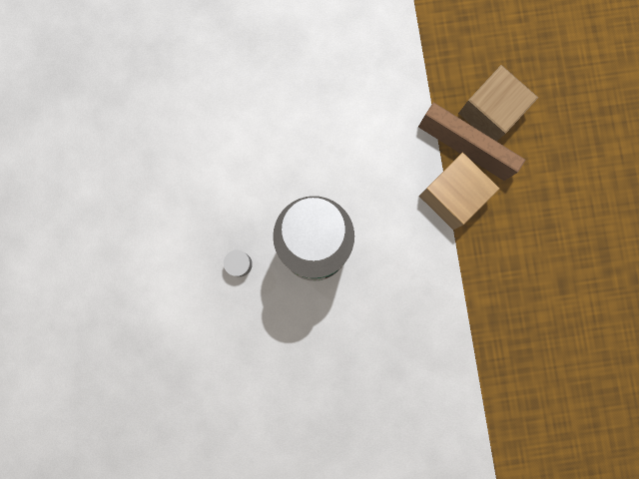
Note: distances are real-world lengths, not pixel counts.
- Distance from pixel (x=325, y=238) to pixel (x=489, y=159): 15.5 cm
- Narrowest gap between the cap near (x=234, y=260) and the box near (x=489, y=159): 14.2 cm
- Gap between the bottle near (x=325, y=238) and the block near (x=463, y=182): 5.6 cm
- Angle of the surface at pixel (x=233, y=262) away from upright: 90°
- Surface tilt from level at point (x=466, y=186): 0°
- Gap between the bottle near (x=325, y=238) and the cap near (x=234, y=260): 2.0 cm
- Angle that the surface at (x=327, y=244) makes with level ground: 0°
